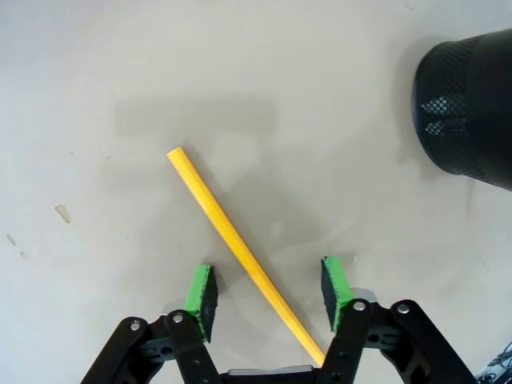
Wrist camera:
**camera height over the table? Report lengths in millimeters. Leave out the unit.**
140

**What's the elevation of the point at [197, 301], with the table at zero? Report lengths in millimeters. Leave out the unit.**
40

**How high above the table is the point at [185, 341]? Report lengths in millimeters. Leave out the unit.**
67

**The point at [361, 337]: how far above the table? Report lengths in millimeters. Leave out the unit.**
73

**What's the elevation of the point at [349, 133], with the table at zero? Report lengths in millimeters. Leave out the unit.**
0

